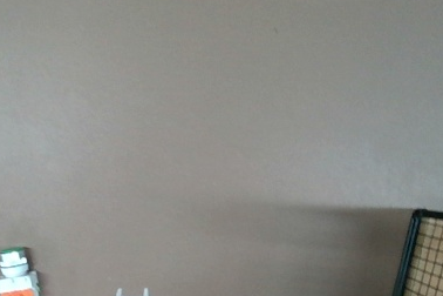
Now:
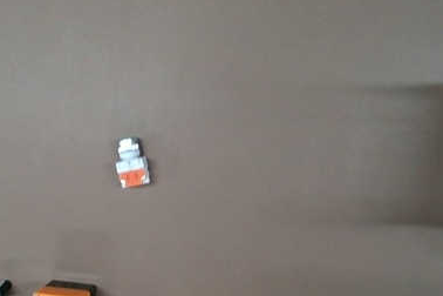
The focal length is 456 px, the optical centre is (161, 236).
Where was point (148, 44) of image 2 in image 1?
[42, 137]
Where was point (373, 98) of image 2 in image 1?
[295, 218]
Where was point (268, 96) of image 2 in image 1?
[183, 209]
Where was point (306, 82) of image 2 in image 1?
[225, 196]
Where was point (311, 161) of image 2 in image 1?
[228, 283]
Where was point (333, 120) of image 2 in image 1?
[253, 240]
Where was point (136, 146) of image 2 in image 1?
[23, 259]
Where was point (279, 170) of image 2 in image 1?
[193, 292]
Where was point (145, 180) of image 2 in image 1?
out of view
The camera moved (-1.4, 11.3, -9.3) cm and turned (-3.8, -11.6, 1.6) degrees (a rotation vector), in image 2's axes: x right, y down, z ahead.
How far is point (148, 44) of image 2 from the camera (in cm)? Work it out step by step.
Match in image 1: (42, 137)
Lens distortion: small
Without the rotation = (42, 137) rotated by (3.8, 11.6, -1.6) degrees = (133, 111)
Parallax in y = 111 - 44 = 67 px
Pixels from centre = 111 - 236 = -125 px
Depth = (focal length × move down - pixels from centre × move ahead) / parallax = (456 × 11.3 - (-125) × (-9.3)) / 67 = (5152.8 - 1162.5) / 67 = 3990.3 / 67 = 59.6 cm
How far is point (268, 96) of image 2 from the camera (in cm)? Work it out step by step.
Match in image 1: (183, 209)
Lens distortion: small
Without the rotation = (183, 209) rotated by (3.8, 11.6, -1.6) degrees = (277, 175)
Parallax in y = 175 - 96 = 79 px
Pixels from centre = 175 - 236 = -61 px
Depth = (focal length × move down - pixels from centre × move ahead) / parallax = (456 × 11.3 - (-61) × (-9.3)) / 79 = (5152.8 - 567.3) / 79 = 4585.5 / 79 = 58.0 cm
